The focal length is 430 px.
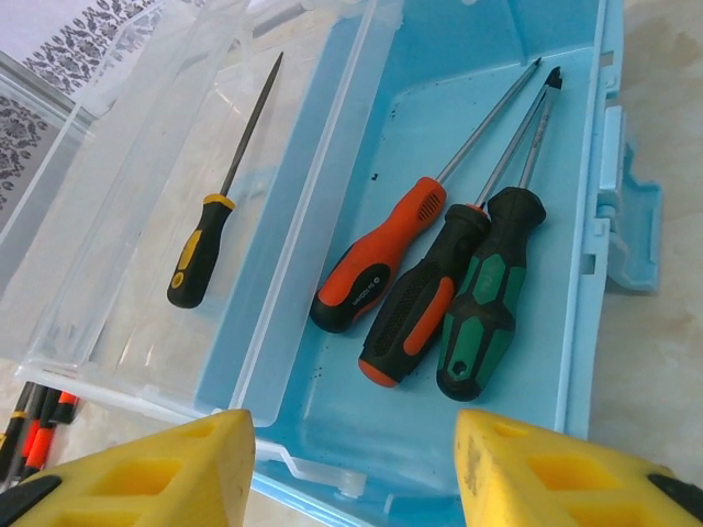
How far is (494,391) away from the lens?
19.2 cm

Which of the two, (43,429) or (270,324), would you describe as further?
(43,429)

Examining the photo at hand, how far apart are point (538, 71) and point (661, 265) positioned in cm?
13.7

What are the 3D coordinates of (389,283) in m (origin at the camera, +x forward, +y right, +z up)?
(0.235, 0.020, -0.008)

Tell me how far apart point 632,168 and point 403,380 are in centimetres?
14.9

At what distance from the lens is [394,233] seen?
235mm

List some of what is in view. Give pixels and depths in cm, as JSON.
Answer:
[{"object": "yellow-and-black file", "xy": [200, 248], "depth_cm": 21.4}, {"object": "orange screwdriver", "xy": [370, 258], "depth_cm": 22.9}]

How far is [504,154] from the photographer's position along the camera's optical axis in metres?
0.23

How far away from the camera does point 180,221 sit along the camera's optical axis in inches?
16.04

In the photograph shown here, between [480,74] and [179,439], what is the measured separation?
27.6 cm

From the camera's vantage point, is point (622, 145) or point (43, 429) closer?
point (622, 145)

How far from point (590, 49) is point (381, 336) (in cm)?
19.7

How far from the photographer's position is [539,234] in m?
0.21

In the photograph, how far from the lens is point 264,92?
0.859ft

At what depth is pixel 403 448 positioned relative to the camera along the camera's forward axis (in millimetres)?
204

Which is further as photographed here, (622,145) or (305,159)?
(305,159)

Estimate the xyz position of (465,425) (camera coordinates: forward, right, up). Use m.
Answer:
(0.086, 0.023, -0.031)

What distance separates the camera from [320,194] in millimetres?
172
